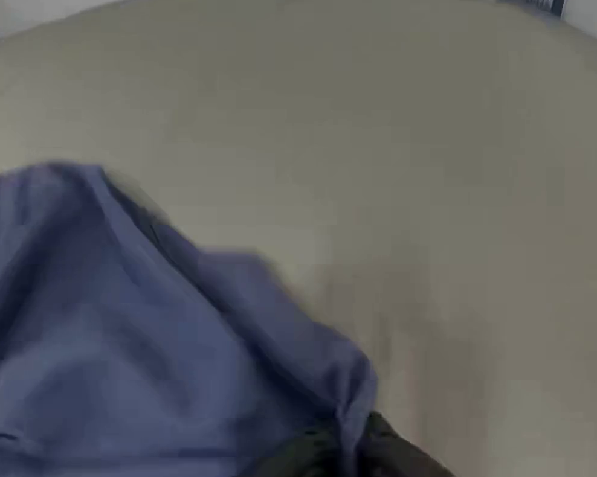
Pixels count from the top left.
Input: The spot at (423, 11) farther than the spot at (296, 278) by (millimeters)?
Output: roughly 264 mm
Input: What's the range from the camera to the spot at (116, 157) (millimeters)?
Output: roughly 212 mm
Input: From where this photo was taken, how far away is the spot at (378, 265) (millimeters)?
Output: roughly 159 mm
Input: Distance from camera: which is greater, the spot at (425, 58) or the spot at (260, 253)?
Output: the spot at (425, 58)
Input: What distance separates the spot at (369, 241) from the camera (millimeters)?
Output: roughly 167 mm
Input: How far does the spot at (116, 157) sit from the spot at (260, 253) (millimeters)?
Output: roughly 132 mm
